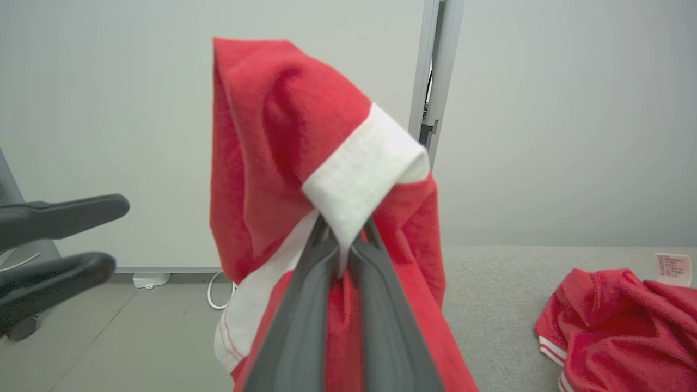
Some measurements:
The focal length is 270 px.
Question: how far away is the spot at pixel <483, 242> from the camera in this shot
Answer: Around 30.6 in.

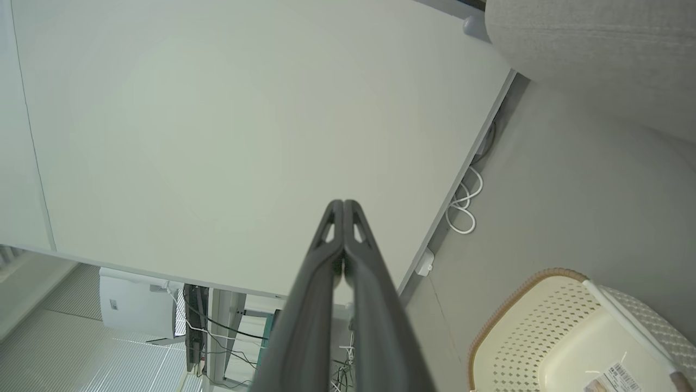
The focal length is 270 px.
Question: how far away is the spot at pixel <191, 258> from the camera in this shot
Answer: Around 34.5 in.

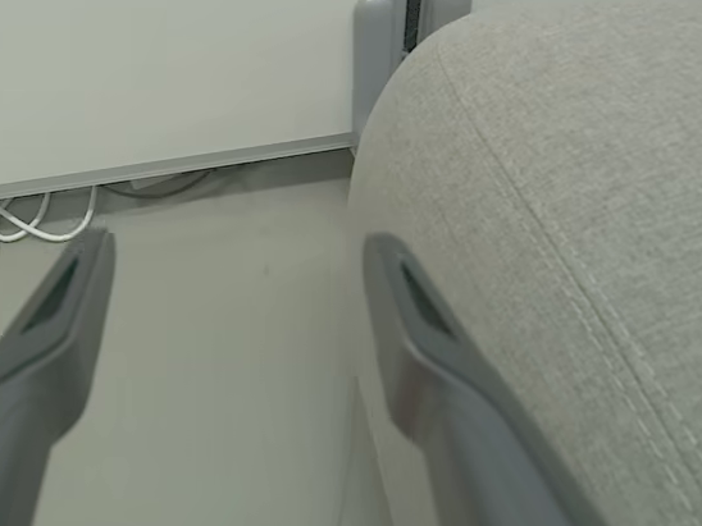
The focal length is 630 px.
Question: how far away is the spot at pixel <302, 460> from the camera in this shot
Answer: Around 20.9 in.

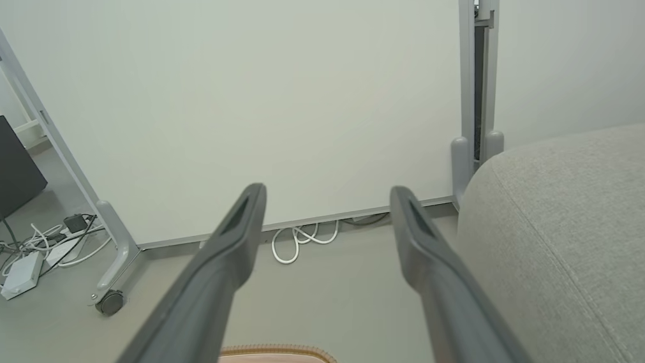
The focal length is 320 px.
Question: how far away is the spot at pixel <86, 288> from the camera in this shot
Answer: Around 37.7 in.

